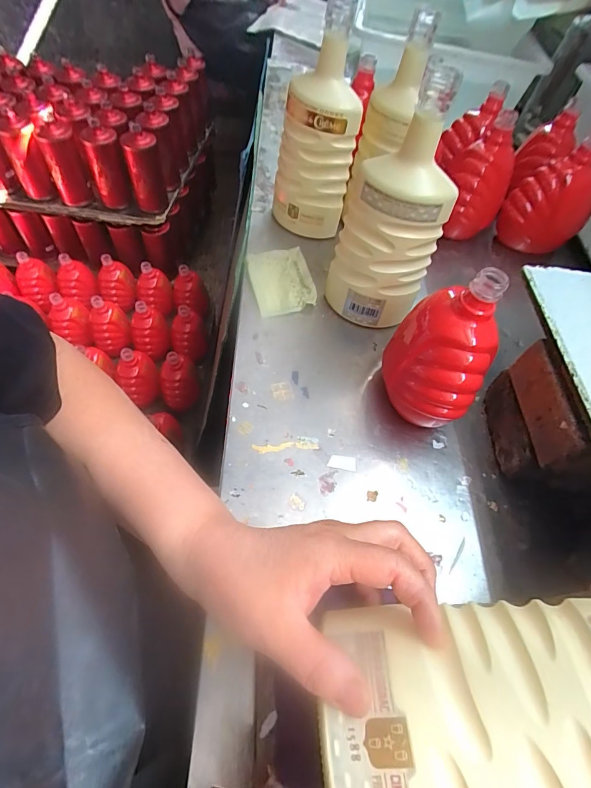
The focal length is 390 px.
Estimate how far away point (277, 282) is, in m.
0.530
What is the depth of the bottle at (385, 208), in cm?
41.8
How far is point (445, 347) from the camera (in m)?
0.341
